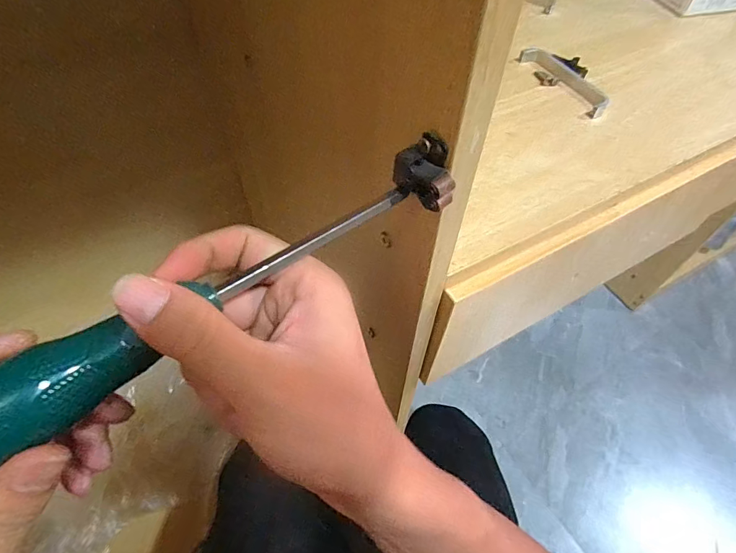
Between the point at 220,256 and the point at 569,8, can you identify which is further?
the point at 569,8

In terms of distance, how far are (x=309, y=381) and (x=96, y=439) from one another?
0.323 feet

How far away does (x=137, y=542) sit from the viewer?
0.702 metres

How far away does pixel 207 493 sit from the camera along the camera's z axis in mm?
750

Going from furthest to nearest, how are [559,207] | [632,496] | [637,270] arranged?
[637,270] > [632,496] > [559,207]

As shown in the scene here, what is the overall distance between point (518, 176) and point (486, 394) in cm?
76.2

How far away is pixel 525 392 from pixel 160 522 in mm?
783

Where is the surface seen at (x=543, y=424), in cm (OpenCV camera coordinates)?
(39.0, 32.8, 91.6)

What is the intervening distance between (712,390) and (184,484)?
1152 millimetres

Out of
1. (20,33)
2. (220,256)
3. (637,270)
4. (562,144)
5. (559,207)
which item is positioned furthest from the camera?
(637,270)

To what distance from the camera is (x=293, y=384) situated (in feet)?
0.470

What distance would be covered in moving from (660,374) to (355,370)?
108.5 cm

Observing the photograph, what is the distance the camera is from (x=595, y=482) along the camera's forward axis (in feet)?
2.782

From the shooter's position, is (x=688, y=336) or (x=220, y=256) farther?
(x=688, y=336)

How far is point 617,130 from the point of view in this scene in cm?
33.1

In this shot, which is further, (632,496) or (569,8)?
(632,496)

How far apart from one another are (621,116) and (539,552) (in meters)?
0.329

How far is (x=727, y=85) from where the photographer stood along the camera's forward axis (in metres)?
0.365

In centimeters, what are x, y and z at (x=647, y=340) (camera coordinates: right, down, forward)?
(69.7, 15.8, 102.8)

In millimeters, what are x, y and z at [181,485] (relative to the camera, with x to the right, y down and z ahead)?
(-336, 377, 744)

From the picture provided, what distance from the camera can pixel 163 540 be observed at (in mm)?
710

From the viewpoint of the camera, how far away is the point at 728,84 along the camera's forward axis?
365 millimetres

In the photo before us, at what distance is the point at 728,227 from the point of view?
37.72 inches
